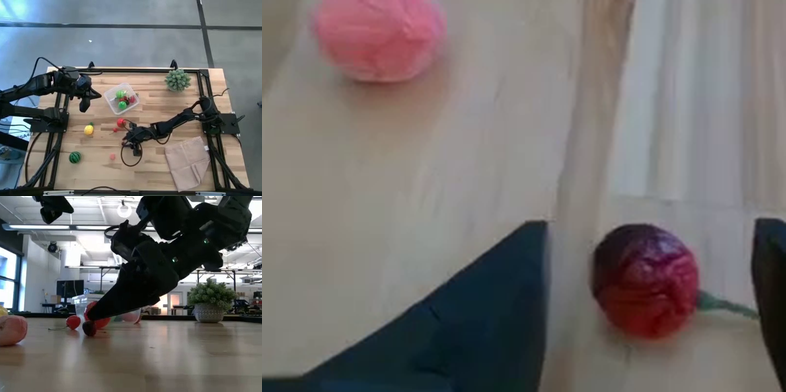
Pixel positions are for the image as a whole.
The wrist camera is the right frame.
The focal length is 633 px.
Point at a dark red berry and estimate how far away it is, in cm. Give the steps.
Location: (646, 281)
Edge pixels: (640, 225), (651, 339)
Apparent span = √((651 - 640)² + (339 - 225)²) = 115 px
Actual span ≈ 2.1 cm
Distance = focal length · actual span / apparent span = 633 · 2.1 / 115 = 11.6 cm
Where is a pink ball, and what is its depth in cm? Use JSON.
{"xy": [378, 24], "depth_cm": 14.8}
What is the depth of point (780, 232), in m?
0.099
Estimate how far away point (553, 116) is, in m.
0.157
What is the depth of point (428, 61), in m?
0.160
